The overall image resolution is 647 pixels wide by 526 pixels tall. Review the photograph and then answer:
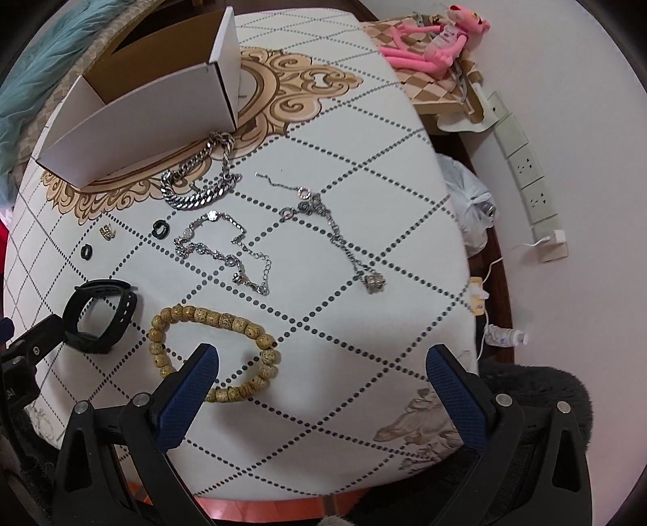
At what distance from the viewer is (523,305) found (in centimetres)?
49.0

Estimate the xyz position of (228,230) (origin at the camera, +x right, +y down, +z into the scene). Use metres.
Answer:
(-0.060, -0.029, 0.152)

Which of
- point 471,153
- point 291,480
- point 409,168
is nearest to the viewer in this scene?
point 291,480

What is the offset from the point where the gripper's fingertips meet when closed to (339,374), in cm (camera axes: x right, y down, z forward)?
(1.0, 2.4, 1.5)

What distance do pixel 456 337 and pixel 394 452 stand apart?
0.306 feet

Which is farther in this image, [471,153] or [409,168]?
[471,153]

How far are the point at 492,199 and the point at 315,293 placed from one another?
561 millimetres

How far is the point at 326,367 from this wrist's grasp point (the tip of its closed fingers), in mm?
24

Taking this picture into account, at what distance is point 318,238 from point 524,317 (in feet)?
2.111

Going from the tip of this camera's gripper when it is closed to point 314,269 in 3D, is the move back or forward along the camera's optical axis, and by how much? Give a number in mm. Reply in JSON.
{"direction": "forward", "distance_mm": 23}

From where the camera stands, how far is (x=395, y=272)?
156 millimetres

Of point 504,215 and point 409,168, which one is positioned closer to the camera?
point 409,168

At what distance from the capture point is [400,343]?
149 mm

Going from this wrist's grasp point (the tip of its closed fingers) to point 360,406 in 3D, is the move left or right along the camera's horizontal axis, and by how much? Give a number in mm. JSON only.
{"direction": "right", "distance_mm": 23}

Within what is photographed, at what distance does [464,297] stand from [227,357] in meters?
0.164

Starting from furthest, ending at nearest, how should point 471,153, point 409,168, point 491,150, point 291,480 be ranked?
point 471,153 > point 491,150 > point 409,168 > point 291,480

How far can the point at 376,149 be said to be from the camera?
6.64 inches

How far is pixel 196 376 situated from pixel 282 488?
4.82 inches

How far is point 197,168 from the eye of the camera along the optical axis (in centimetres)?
15.8

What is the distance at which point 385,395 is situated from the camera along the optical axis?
0.471ft

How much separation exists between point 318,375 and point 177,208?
0.482ft

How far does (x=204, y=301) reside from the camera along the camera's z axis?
145 millimetres

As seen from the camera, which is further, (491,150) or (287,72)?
(491,150)

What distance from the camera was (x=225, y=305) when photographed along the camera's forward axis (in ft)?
0.477

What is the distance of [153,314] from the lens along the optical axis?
14.1 centimetres

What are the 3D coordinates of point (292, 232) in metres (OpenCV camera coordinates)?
(-0.018, -0.027, 0.155)

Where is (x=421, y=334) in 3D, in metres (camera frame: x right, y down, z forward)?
(0.066, 0.038, 0.151)
